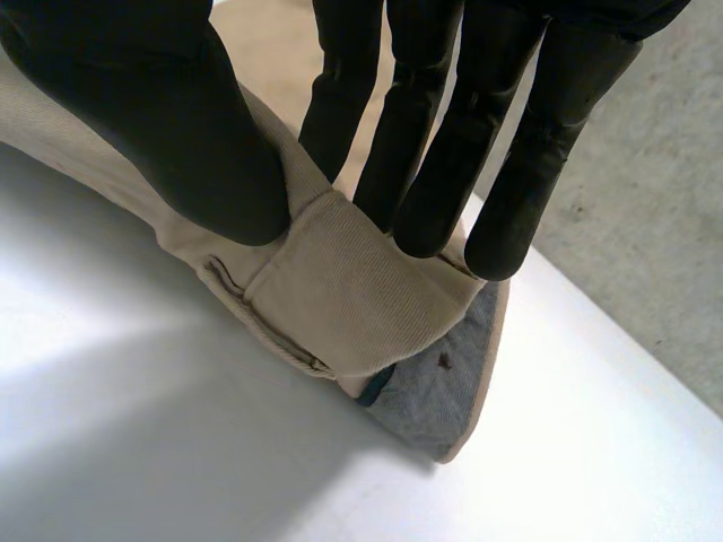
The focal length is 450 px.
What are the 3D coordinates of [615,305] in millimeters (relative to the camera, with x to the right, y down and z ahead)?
(341, 51, 585)

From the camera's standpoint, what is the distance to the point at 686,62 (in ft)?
1.659

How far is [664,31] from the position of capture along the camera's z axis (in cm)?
51.2

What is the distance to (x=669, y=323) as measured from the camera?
55.4cm

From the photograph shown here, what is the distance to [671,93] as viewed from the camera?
517mm

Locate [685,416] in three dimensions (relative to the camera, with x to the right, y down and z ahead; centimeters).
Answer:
(34.2, 15.5, 45.9)

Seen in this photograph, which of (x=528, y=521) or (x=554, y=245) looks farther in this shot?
(x=554, y=245)

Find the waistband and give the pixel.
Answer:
[362, 306]

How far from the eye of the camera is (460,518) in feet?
0.612

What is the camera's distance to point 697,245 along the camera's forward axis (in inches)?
20.75

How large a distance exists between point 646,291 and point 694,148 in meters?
0.179

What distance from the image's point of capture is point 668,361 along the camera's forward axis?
0.561 m

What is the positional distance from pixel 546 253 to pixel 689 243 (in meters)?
0.163

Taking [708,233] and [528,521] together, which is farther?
[708,233]

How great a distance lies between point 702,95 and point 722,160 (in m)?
0.078

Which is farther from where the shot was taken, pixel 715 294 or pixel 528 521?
pixel 715 294

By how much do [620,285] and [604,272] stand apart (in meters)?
0.024

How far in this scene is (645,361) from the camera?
0.527 meters
